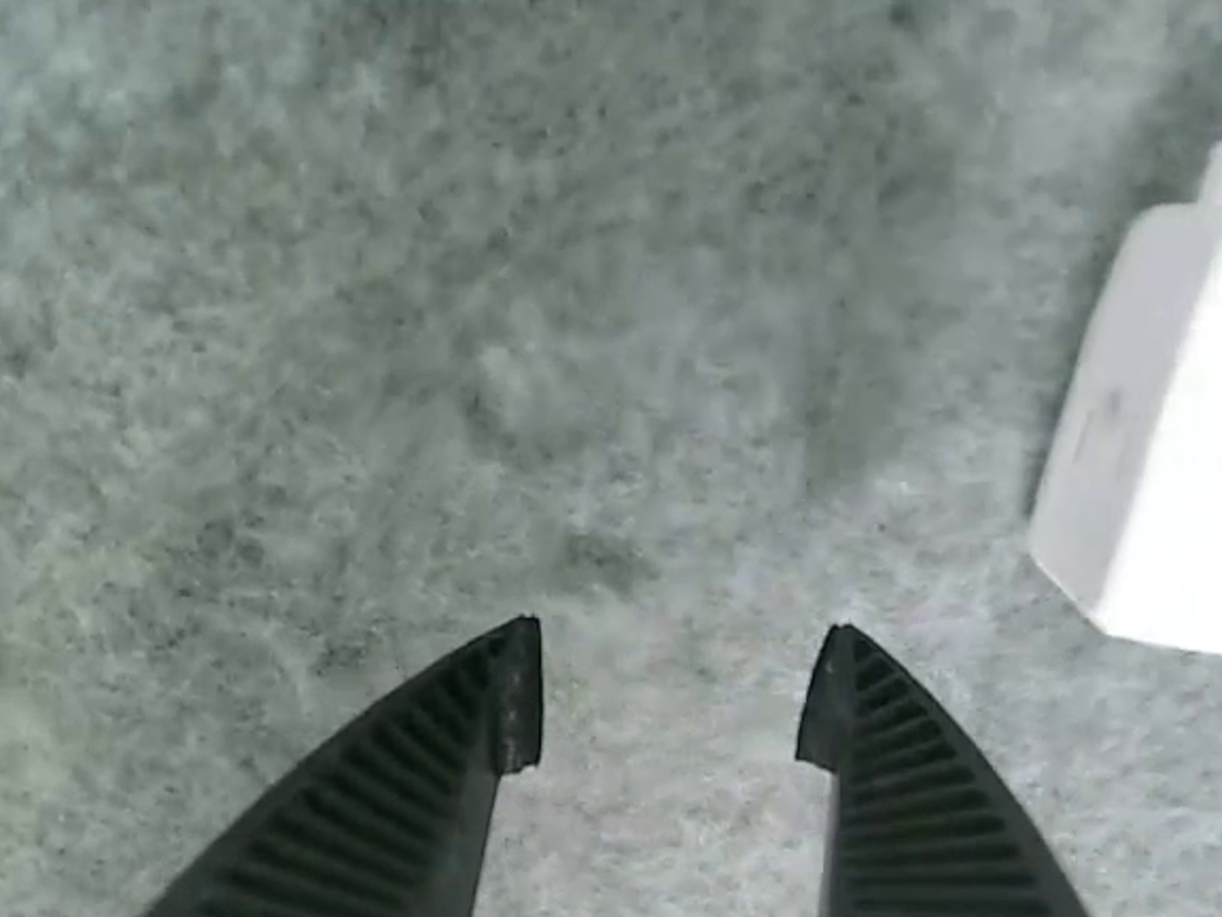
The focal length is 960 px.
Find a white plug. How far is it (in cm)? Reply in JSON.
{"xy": [1157, 521], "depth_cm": 10.9}
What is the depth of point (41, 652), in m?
0.155
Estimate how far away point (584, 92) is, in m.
0.120
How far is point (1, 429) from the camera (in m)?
0.140
